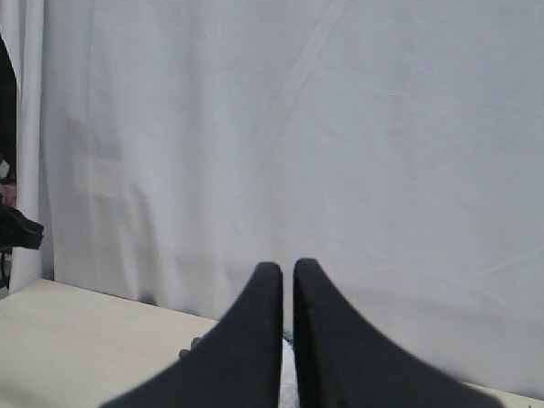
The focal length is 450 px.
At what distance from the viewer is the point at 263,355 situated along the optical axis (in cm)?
7.3

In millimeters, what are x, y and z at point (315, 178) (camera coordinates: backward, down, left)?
(-737, -42, -70)

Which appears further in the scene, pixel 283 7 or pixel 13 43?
pixel 13 43

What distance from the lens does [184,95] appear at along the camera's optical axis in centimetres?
76.4

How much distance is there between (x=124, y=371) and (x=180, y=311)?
0.197 meters

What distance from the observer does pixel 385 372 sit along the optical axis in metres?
0.066

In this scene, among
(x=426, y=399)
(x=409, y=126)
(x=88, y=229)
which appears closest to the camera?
(x=426, y=399)

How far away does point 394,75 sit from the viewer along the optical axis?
65.7 cm

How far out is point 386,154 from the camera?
69.0 cm

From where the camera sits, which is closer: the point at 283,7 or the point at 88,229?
the point at 283,7

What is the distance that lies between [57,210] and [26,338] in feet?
0.827

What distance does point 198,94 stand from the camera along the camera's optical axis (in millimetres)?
757

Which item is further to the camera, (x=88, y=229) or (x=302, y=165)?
(x=88, y=229)

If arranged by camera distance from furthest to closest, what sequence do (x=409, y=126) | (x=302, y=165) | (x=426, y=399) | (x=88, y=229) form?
1. (x=88, y=229)
2. (x=302, y=165)
3. (x=409, y=126)
4. (x=426, y=399)

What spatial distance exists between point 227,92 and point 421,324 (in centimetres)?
49.1

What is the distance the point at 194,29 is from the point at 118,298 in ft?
1.777

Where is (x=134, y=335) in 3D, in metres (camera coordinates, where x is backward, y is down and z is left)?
(-0.808, 0.230, 0.242)

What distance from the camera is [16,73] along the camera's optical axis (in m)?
0.799

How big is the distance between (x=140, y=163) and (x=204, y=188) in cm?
12.8

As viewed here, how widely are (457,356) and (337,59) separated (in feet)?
1.647

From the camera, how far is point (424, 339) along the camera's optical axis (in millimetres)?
747

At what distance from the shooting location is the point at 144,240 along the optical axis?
2.874ft

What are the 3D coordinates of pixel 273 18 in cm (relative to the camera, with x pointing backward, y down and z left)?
(-68.7, -28.5, -0.3)
